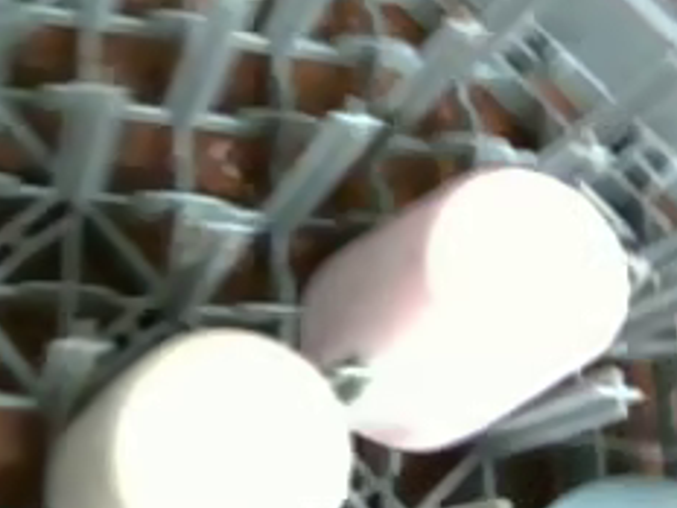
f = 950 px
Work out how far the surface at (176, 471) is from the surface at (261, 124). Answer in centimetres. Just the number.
18.5
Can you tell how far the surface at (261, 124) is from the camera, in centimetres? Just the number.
37.0
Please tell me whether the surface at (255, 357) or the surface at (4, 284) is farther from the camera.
surface at (4, 284)
